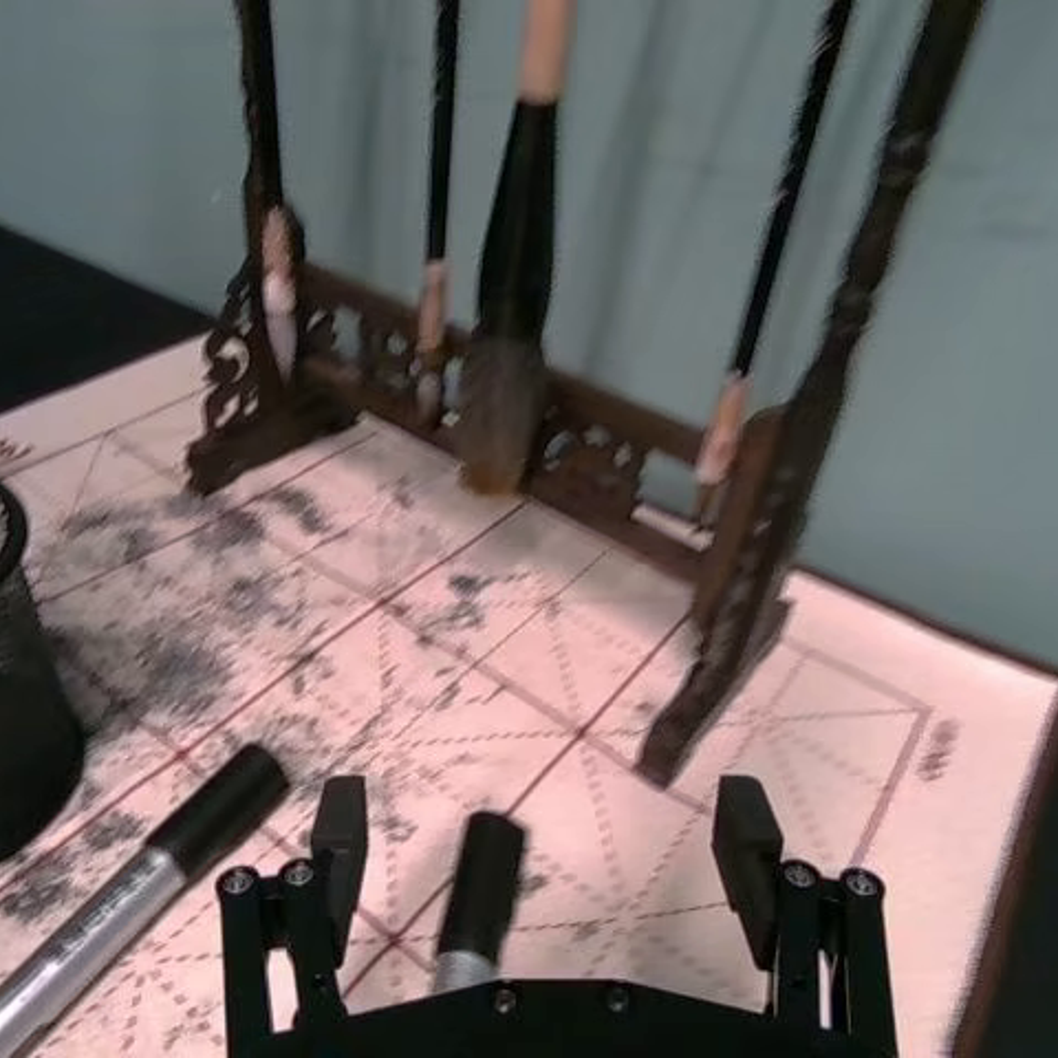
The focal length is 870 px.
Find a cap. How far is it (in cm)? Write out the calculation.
Pixel: (477, 869)
Edge pixels: (470, 951), (502, 816)
Apparent span = sqrt((502 - 470)^2 + (951 - 816)^2) = 139 px
Actual span: about 4.3 cm
Depth = focal length * actual span / apparent span = 870 * 4.3 / 139 = 26.9 cm
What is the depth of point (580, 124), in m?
0.395
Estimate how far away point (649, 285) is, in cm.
41.0
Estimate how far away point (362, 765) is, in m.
0.307
